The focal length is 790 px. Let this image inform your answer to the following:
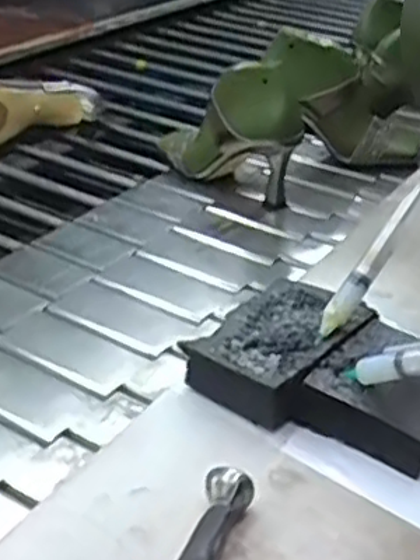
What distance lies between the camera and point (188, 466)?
47.5 cm

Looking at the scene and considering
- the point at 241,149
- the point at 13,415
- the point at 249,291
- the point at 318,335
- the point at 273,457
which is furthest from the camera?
the point at 241,149

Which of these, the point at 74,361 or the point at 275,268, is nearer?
the point at 74,361

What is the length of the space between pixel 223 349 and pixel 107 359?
0.538ft

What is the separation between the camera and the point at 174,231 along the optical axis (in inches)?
33.98

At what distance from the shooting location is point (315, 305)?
57.7cm

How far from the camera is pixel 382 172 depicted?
3.333ft

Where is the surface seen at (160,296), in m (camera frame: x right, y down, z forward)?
(-0.046, 0.015, 0.743)

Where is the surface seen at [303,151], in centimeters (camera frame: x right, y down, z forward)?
(12.6, -17.2, 108.2)

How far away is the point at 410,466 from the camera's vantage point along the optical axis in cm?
46.9

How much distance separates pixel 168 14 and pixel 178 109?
54.4 cm

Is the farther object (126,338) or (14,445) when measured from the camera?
(126,338)

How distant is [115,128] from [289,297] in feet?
1.93

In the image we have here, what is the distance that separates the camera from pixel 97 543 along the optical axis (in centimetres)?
42.2

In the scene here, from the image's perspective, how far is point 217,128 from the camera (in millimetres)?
907

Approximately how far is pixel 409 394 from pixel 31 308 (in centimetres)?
37.2

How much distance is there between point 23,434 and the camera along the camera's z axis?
0.58m

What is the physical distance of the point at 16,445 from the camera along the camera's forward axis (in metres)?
0.56

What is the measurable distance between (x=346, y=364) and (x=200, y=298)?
25.5cm

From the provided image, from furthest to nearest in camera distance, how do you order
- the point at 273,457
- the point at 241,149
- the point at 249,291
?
the point at 241,149 > the point at 249,291 > the point at 273,457

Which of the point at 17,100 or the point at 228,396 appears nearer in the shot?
the point at 228,396

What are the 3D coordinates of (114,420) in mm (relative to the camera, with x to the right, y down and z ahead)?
(-72, 106, 593)

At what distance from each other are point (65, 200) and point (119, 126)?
215mm
